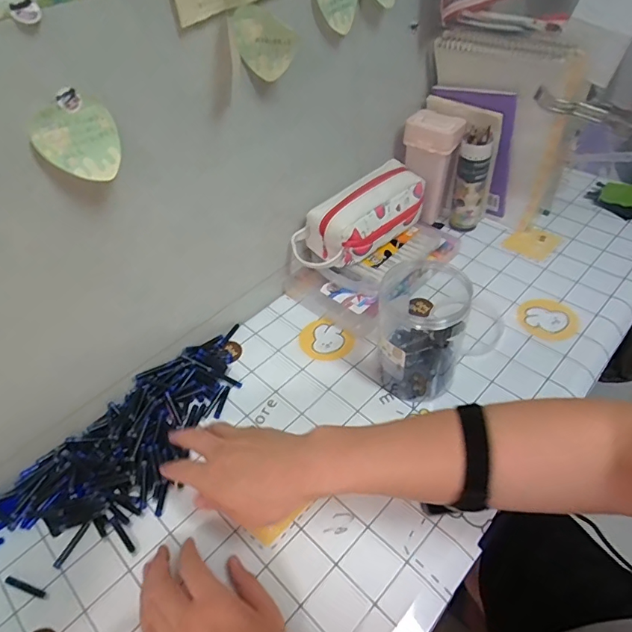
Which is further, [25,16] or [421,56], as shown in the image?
[421,56]

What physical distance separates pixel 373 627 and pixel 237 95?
21.82 inches

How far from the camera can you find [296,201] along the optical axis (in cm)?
67.0

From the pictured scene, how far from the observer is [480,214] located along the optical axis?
2.729 ft

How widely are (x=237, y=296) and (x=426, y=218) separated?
0.39 m

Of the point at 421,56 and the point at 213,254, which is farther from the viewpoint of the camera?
the point at 421,56

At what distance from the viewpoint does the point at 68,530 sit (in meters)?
0.49

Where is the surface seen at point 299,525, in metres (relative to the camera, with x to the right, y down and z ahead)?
(-0.018, 0.219, 0.482)

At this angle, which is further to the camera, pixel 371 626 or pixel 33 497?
pixel 33 497

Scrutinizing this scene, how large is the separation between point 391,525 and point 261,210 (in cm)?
42.9

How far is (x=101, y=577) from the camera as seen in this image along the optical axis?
1.502 ft

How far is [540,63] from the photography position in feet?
2.13

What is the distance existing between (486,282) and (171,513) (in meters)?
0.55

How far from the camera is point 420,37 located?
2.310ft

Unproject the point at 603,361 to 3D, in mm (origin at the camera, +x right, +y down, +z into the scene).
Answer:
(391, 62, 624)

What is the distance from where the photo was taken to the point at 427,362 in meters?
0.58

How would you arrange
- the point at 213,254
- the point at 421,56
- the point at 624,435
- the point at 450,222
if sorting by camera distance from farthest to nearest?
the point at 450,222
the point at 421,56
the point at 213,254
the point at 624,435

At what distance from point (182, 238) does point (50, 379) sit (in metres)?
0.23

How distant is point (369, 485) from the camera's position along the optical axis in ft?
1.18

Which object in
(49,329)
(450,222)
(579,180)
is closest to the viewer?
(49,329)

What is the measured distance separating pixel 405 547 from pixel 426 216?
57.5cm

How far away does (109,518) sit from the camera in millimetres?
494

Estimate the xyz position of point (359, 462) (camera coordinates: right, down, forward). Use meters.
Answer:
(0.034, 0.115, 0.362)
